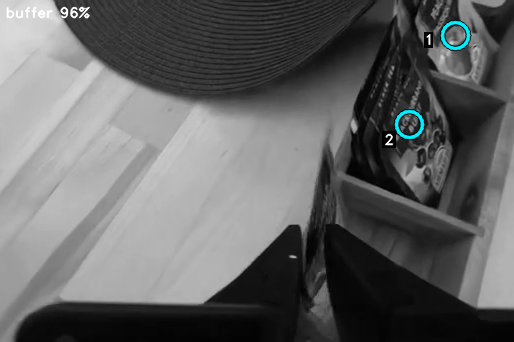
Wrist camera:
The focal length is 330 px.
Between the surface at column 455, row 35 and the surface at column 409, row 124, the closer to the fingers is the surface at column 409, row 124.
